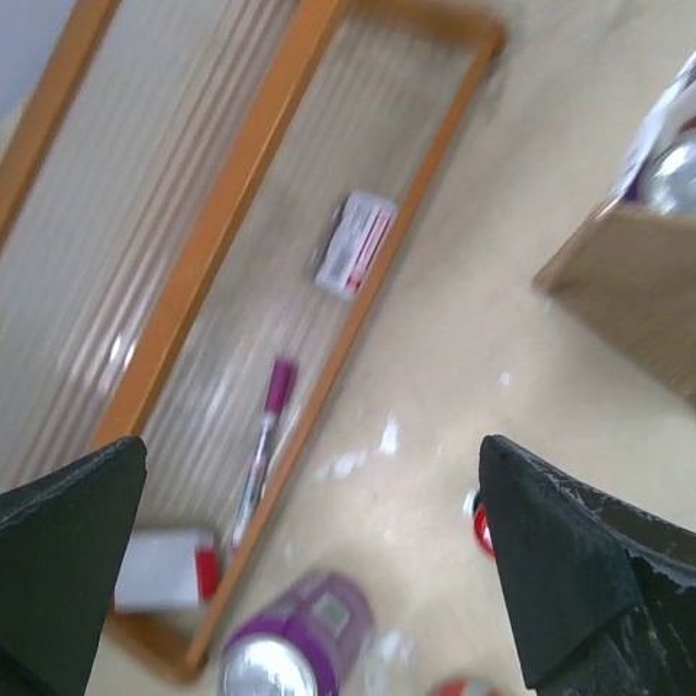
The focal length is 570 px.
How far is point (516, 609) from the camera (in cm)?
11.7
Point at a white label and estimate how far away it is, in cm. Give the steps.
Pixel: (366, 221)
Opposite edges: (331, 290), (376, 196)
Size in the image = √((376 − 331)² + (290 − 196)²) = 104 px
Real size ≈ 7.1 cm
Distance = focal length × real size / size in the image = 570 × 7.1 / 104 = 38.9 cm
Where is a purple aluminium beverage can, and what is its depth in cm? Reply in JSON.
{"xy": [303, 641], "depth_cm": 28.3}
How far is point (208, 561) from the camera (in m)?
0.392
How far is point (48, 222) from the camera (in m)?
0.302
